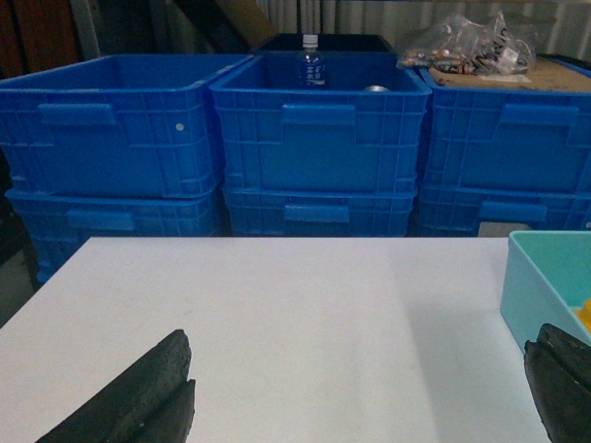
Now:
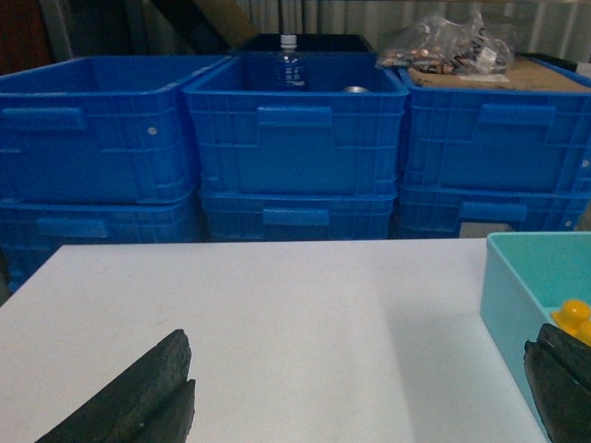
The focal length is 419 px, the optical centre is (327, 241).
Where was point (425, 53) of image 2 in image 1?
[446, 53]
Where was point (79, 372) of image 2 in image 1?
[110, 358]
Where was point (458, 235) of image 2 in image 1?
[477, 234]
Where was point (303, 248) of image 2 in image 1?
[324, 244]
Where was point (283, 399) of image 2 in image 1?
[307, 388]
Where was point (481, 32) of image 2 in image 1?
[503, 32]
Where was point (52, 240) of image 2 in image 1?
[80, 232]
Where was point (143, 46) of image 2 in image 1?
[166, 45]
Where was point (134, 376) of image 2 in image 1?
on the gripper
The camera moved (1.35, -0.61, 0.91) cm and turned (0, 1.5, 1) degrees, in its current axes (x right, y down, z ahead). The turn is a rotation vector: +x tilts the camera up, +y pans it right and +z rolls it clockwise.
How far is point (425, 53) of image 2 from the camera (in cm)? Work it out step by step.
Match in image 1: (446, 53)
Lens distortion: small
Corrected for the turn = (446, 53) rotated by (0, -1.5, -1) degrees = (431, 52)
Parallax in x = 431 − 425 = 6 px, too small to triangulate
Estimated depth ≈ 77.2 cm
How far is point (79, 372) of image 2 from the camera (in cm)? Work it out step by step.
Match in image 1: (110, 358)
Lens distortion: small
Corrected for the turn = (110, 358) rotated by (0, -1.5, -1) degrees = (98, 364)
Parallax in x = 98 − 79 = 19 px
Pixels from centre = 98 − 327 = -229 px
Depth = (focal length × move right − pixels from centre × move ahead) / parallax = (419 × 1.35 − (-229) × 0.91) / 19 = (565.65 − (-208.39)) / 19 = 774.04 / 19 = 40.7 cm
